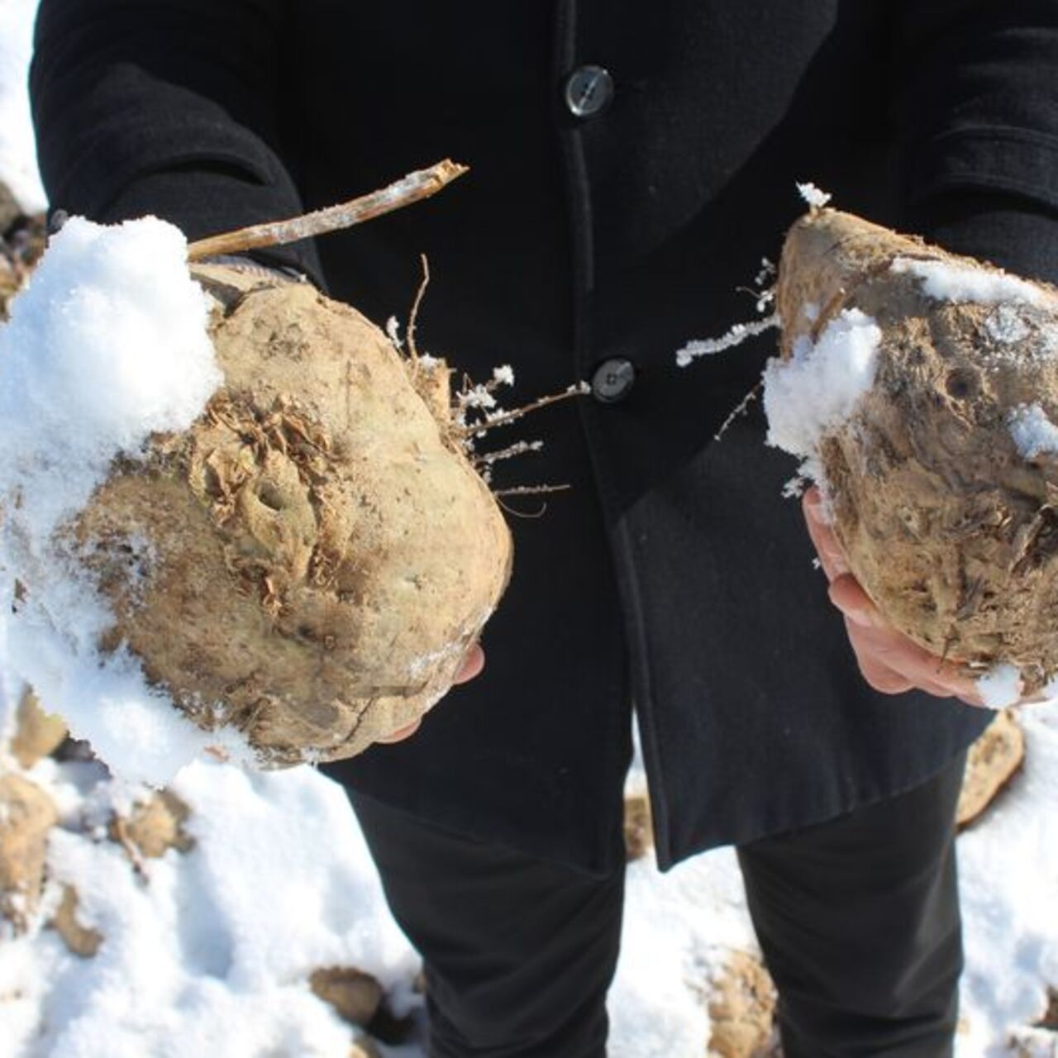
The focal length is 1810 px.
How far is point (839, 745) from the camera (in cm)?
88.9
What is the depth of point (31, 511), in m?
0.657
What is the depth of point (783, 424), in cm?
74.0
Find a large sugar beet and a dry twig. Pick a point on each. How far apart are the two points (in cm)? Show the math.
Large sugar beet: at (299, 536), depth ≈ 65.3 cm
Dry twig: at (331, 214), depth ≈ 67.9 cm
Offset in the image plane ≈ 12.1 cm
Depth offset = 67.9 - 65.3 = 2.6 cm
Total distance = sqrt(offset in the image plane^2 + depth offset^2) = sqrt(12.1^2 + 2.6^2) = 12.4 cm
